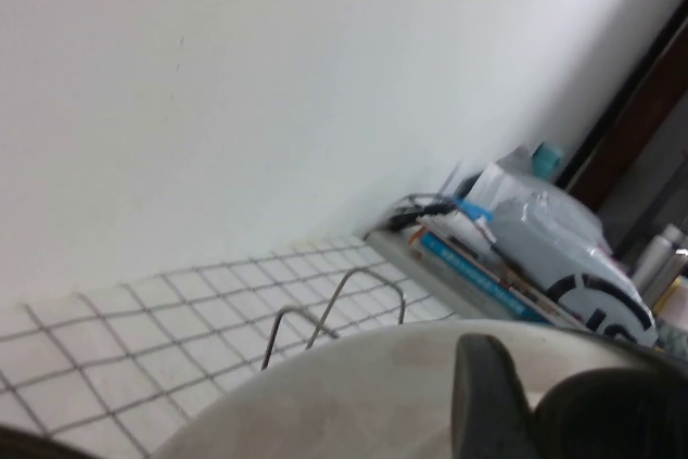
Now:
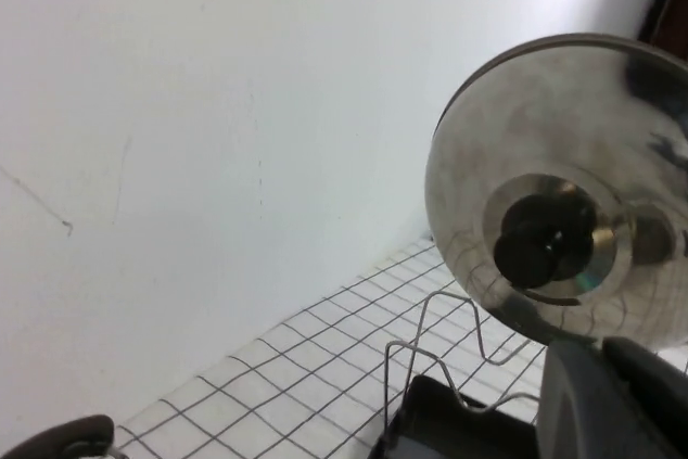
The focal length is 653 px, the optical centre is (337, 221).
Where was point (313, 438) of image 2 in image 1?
[147, 425]
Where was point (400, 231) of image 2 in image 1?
[333, 217]
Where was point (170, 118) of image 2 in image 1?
out of view
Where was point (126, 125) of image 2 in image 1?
out of view
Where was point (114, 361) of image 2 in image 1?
out of view
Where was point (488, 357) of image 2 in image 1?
hidden
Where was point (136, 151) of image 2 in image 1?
out of view
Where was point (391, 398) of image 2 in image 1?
hidden
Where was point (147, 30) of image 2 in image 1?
out of view
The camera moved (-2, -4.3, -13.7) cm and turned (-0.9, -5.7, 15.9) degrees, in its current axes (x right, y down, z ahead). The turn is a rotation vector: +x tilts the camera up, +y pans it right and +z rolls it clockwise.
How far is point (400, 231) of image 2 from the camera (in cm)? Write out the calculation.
In image 1: (333, 217)
Lens distortion: small
With the camera's turn undone = (333, 217) rotated by (0.9, 5.7, -15.9) degrees = (395, 199)
Shift in y = 199 - 231 = -32 px
Pixels from centre = 199 - 221 = -22 px
Depth = (focal length * move down - pixels from centre * move ahead) / shift = (653 * (-4.3) - (-22) * (-13.7)) / (-32) = (-2807.9 - 301.4) / (-32) = -3109.3 / (-32) = 97.2 cm
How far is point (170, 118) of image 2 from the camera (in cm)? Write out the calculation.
In image 1: out of view, so can't triangulate
Depth by eye ≈ 45.1 cm
